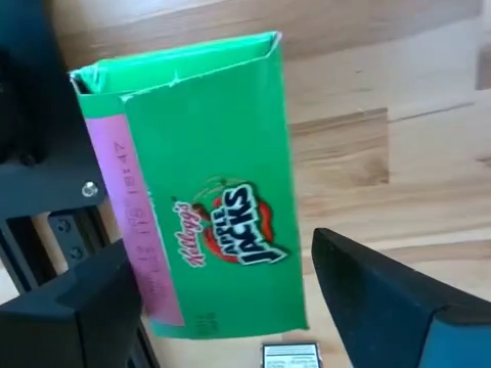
What depth would a depth sensor at the camera report for the green box?
Options: 2.6 inches | 3.8 inches
2.6 inches
How wide is the green box where the fingers would close on it?
Options: 1.5 inches | 2.5 inches | 7.3 inches | 4.3 inches
1.5 inches
